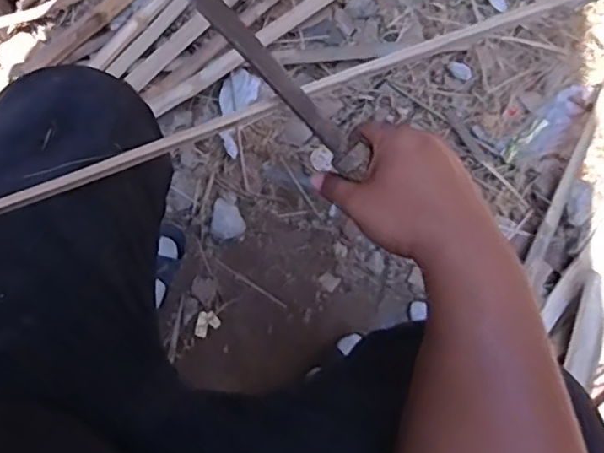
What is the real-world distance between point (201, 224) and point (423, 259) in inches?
20.30

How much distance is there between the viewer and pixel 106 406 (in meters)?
0.442

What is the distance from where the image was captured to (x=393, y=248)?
0.405m

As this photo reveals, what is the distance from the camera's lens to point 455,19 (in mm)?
958

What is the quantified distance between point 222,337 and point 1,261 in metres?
0.436

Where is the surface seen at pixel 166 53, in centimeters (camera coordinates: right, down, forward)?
(-20.9, -26.6, 85.0)

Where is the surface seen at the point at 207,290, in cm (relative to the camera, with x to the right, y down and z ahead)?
(-13.8, 8.5, 83.8)

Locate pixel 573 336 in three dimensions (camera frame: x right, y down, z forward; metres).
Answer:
(0.313, 0.118, 0.811)

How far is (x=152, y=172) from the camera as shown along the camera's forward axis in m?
0.491

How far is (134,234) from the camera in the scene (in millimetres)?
482

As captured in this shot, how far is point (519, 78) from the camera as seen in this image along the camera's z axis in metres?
0.946

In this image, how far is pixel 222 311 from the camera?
0.841 metres

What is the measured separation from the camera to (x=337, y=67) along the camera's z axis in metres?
0.923

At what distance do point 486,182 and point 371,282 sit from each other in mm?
220

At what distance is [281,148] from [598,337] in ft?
1.483

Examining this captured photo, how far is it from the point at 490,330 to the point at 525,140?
63.7cm

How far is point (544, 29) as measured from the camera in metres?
0.967
